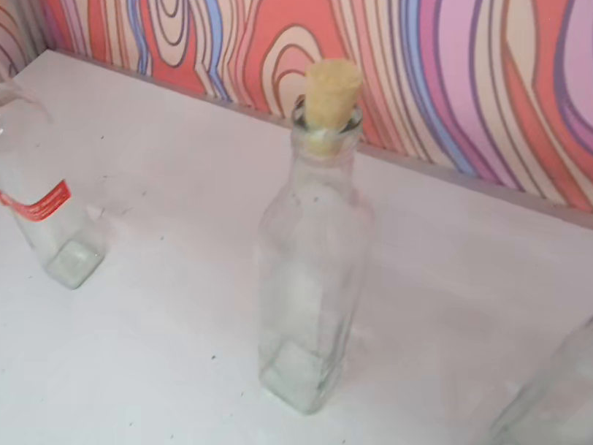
The camera sees the spot at pixel <76, 66> at a depth of 28 inches.
In the depth comparison of the spot at pixel <266, 14> and the spot at pixel <338, 392>, the closer one is the spot at pixel <338, 392>.
Comparing how far the spot at pixel <231, 147> and the spot at pixel <202, 353> are from the camera, the farther is the spot at pixel <231, 147>.
